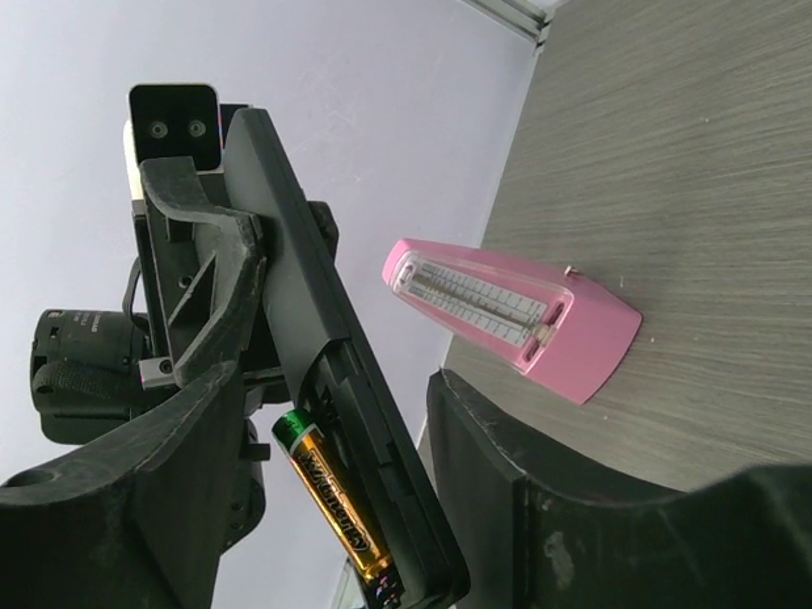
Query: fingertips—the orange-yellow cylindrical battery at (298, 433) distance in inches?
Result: 0.8in from the fingertips.
